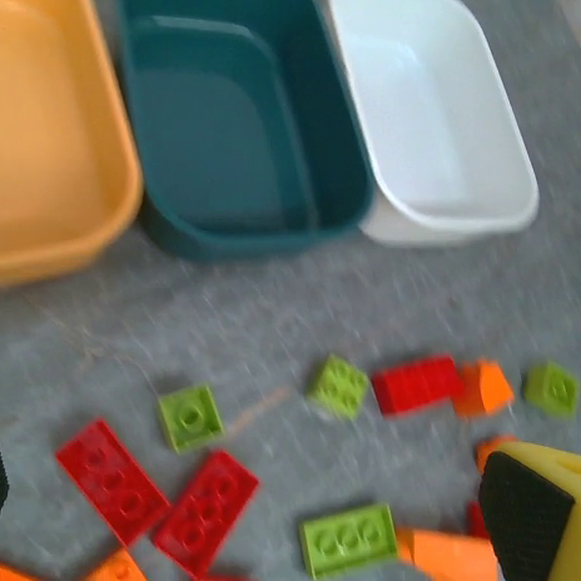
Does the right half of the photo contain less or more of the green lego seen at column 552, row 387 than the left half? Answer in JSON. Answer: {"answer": "more"}
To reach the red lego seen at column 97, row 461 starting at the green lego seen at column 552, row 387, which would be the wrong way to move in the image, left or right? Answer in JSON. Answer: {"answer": "right"}
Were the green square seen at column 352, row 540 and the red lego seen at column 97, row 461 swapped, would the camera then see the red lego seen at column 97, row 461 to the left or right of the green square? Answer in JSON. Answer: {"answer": "right"}
